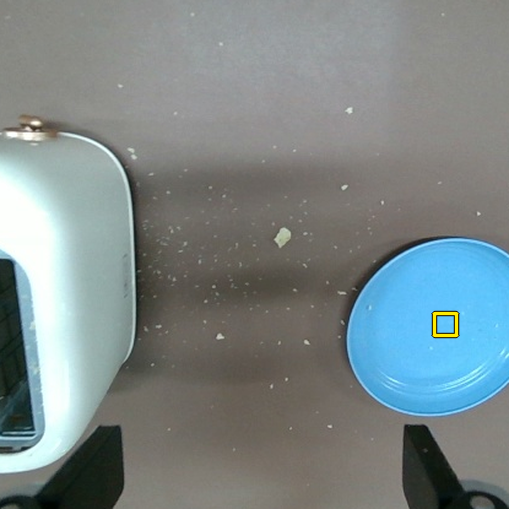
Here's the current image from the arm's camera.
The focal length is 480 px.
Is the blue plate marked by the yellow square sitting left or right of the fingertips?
Right.
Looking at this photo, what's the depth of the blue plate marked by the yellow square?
19.6 inches.
